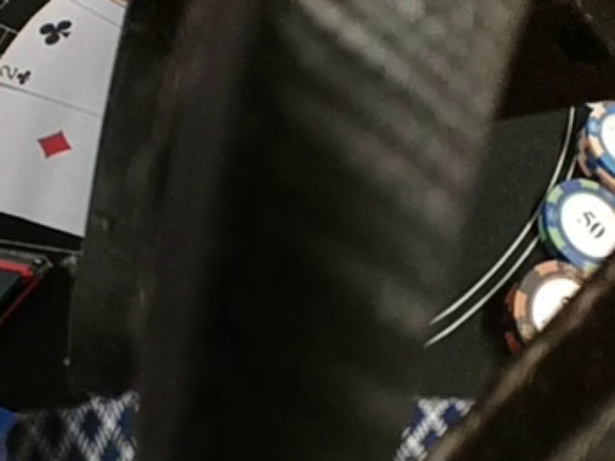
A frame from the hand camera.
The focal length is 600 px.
Checking pixel 607,213 against pixel 18,20, the one with less depth is pixel 607,213.
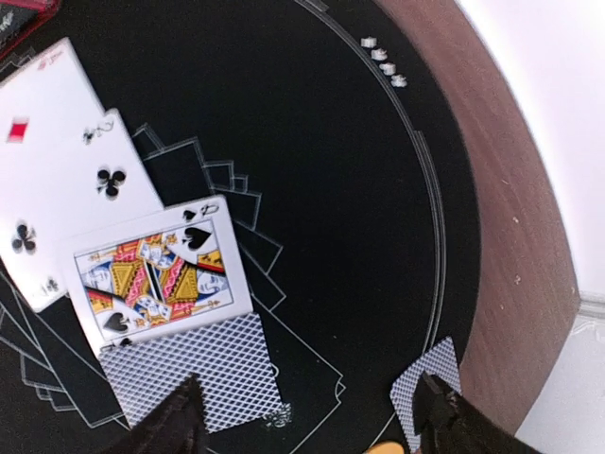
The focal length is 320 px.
Checking pixel 285,79 against pixel 418,78, the one with less depth is pixel 285,79.
